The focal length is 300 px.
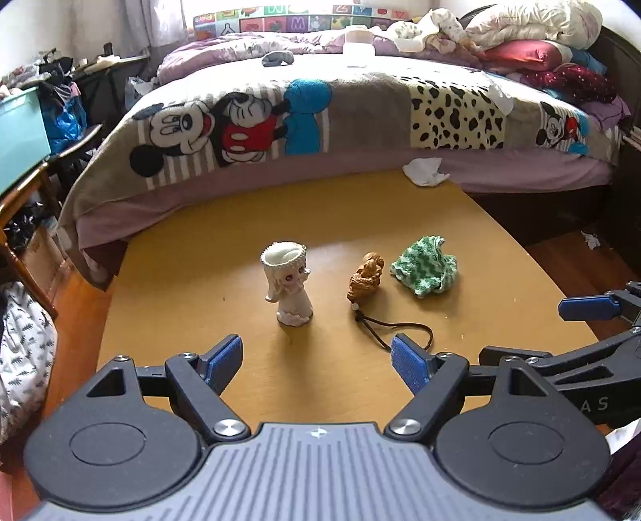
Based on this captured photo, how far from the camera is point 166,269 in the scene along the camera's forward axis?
0.401 metres

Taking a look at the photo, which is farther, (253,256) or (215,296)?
(253,256)

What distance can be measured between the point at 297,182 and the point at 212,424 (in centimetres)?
54.1

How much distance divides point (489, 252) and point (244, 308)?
35.8cm

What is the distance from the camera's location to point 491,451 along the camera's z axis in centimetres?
4.7

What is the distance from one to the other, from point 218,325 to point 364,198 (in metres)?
0.330

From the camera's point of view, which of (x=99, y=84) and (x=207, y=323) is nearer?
(x=207, y=323)

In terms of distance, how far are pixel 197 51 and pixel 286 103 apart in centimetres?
150.9

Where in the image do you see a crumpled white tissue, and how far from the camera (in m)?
(424, 171), 0.549 m

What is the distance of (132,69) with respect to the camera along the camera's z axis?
146.2 centimetres

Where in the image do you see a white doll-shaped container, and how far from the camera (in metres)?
(287,287), 0.295 metres

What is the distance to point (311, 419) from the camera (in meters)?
0.247

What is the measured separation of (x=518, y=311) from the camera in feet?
1.043

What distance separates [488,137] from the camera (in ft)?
1.952

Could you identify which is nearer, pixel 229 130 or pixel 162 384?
pixel 162 384

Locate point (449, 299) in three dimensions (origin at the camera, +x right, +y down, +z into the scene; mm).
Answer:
(162, 39, 342)

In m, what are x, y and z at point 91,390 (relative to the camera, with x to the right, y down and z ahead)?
(-0.067, 0.036, 0.065)

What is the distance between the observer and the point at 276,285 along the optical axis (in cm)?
29.1

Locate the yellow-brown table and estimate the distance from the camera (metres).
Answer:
(200, 281), 0.381 metres

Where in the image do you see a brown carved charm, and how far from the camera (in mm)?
[367,276], 333 mm

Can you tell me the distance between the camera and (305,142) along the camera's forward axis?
0.504 meters

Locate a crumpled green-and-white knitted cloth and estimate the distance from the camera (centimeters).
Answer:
(426,267), 35.1 centimeters

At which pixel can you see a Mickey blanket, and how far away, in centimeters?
(241, 127), 45.7 centimeters
